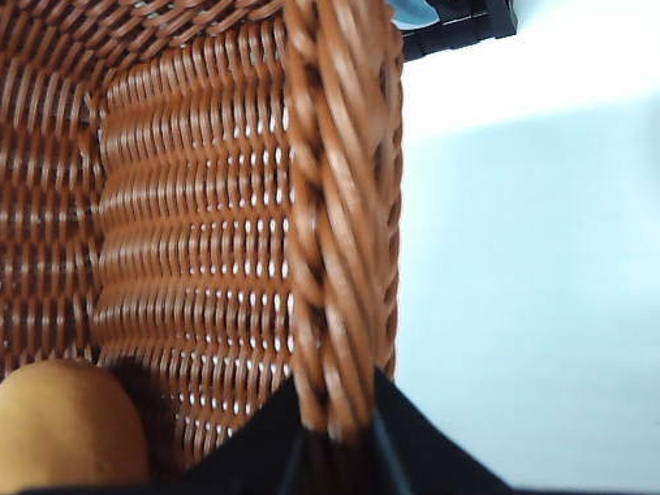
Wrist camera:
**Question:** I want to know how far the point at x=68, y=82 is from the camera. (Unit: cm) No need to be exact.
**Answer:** 24 centimeters

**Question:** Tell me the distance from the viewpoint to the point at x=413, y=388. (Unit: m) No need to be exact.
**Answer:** 0.36 meters

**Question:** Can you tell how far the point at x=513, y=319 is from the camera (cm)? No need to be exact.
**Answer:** 35 centimeters

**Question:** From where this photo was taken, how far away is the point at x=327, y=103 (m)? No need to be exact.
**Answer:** 0.11 meters

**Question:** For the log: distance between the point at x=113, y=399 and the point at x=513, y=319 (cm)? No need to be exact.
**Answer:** 23 centimeters

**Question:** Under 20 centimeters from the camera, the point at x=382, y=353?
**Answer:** Yep

